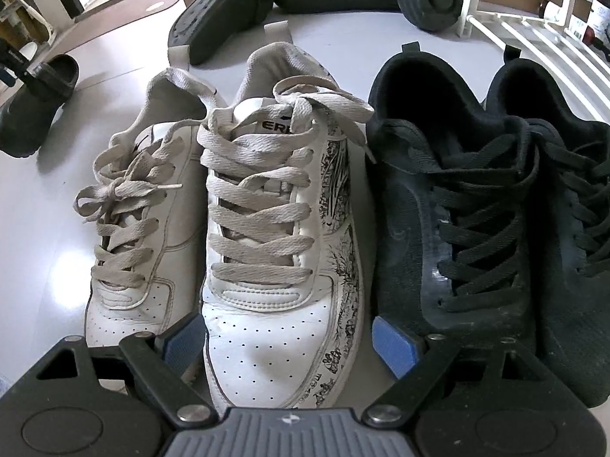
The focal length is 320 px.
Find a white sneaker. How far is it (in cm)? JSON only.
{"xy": [284, 282], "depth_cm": 18.2}
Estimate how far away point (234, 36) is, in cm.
45.7
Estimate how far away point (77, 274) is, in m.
0.29
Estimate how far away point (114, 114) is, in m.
0.41
